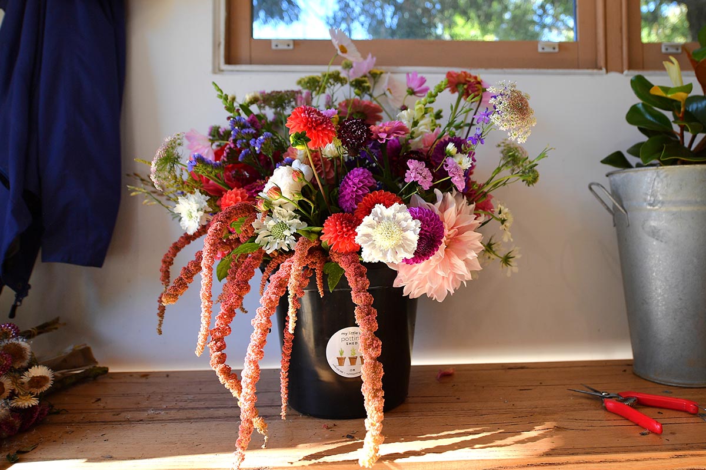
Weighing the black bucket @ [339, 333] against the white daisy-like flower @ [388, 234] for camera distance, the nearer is the white daisy-like flower.
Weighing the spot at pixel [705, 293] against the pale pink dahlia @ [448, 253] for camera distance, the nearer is the pale pink dahlia @ [448, 253].
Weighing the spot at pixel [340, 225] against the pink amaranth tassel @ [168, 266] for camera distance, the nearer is the spot at pixel [340, 225].
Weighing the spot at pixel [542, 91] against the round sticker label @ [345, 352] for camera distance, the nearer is the round sticker label @ [345, 352].
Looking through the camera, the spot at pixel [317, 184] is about 91.1 centimetres away.
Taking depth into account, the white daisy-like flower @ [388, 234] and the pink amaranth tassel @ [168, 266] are 36.3 centimetres apart.
